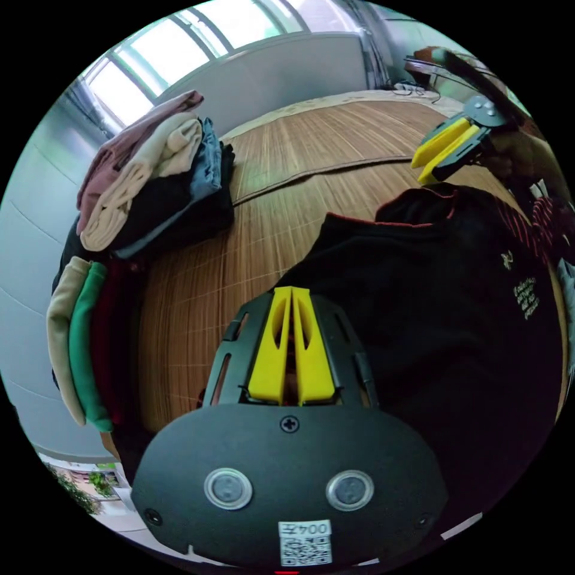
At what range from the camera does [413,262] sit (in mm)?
196

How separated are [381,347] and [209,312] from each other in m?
0.28

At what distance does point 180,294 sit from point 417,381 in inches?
17.53

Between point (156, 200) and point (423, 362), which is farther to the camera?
point (156, 200)

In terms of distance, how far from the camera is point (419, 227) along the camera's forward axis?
20.3cm

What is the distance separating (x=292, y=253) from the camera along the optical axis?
0.27 meters

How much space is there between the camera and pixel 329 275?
0.729ft

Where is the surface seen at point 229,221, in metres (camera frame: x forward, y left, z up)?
(0.334, 0.131, 0.155)

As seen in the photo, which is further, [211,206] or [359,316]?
[211,206]

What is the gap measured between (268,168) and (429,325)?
19.36 inches

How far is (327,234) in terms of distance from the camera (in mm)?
239

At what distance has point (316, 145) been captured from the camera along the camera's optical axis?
0.36 meters

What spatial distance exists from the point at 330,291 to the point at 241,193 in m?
0.34

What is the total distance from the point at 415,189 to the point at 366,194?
9.7cm

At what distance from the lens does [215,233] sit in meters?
0.34

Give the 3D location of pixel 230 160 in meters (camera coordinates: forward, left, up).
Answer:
(0.416, 0.188, 0.418)

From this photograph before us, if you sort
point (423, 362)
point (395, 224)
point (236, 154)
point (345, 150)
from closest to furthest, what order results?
point (423, 362) < point (395, 224) < point (345, 150) < point (236, 154)

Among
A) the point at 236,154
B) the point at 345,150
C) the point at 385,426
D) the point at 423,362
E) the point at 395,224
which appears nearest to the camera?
the point at 385,426

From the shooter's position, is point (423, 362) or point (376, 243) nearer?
point (423, 362)

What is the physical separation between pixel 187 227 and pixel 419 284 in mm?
427

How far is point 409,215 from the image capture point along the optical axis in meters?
0.22

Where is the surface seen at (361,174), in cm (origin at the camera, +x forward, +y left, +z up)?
(28.0, -14.6, 24.3)

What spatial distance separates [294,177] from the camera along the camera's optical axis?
12.83 inches
